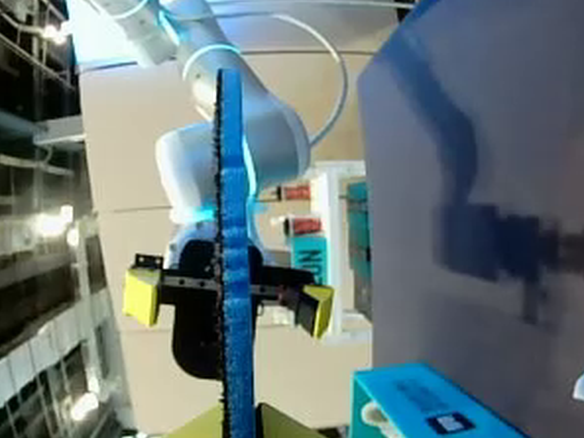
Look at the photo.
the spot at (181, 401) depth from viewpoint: 2.46m.
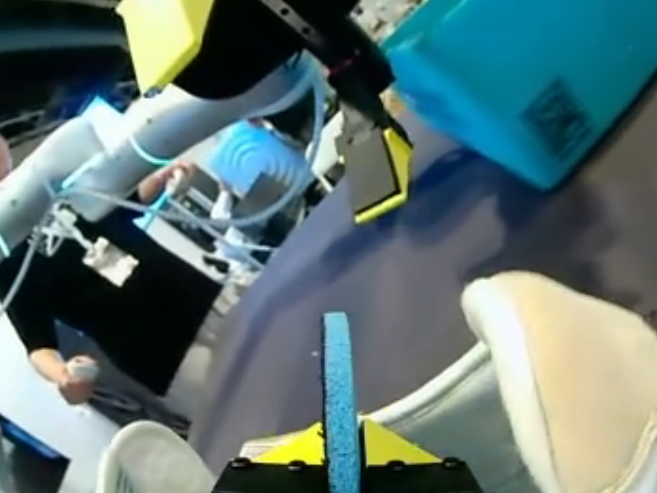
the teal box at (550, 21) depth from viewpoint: 0.20m.
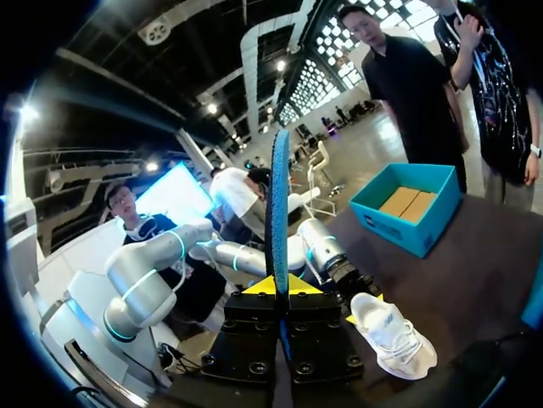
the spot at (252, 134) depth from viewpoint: 7.21m.
